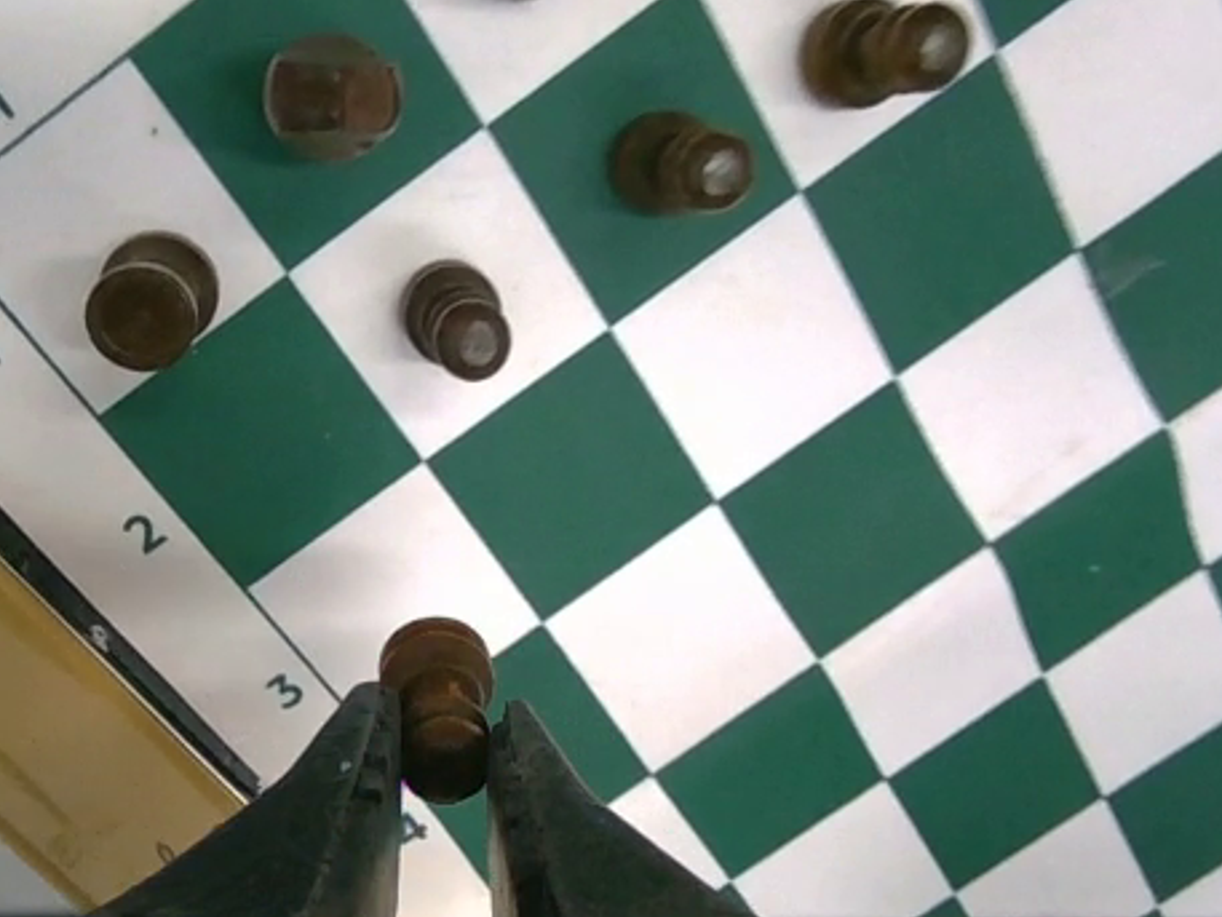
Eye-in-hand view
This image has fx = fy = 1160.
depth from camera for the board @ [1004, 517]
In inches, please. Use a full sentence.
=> The z-distance from the camera to the board @ [1004, 517] is 8.3 inches.
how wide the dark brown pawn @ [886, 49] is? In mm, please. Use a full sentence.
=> The span of the dark brown pawn @ [886, 49] from edge to edge is 14 millimetres.
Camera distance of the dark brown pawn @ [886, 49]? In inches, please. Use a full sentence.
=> The depth of the dark brown pawn @ [886, 49] is 6.2 inches.
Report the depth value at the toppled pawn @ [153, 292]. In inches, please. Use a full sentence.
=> From where the picture was taken, the toppled pawn @ [153, 292] is about 5.7 inches away.
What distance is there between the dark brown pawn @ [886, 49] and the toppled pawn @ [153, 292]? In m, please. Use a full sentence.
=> Taking depth into account, the dark brown pawn @ [886, 49] and the toppled pawn @ [153, 292] are 0.104 metres apart.
